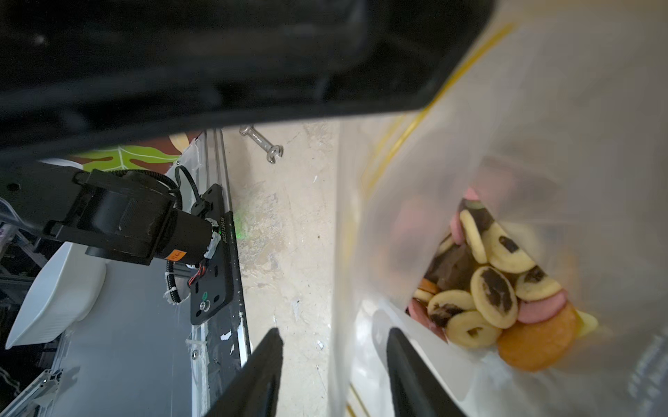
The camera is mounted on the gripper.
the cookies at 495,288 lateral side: right
